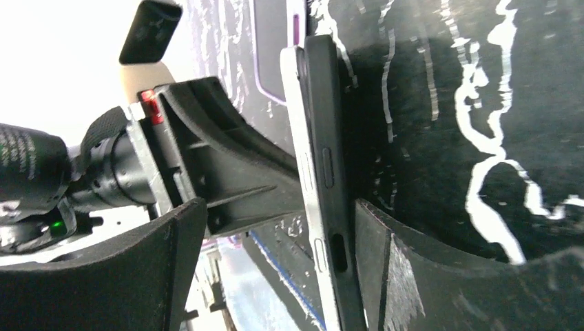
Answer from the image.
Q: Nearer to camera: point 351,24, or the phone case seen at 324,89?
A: The phone case seen at 324,89
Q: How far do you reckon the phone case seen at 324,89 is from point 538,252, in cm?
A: 9.9 centimetres
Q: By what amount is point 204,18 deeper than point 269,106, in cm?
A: 14.8 centimetres
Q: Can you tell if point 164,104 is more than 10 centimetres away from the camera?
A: Yes
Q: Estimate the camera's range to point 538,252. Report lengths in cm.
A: 10.4 centimetres
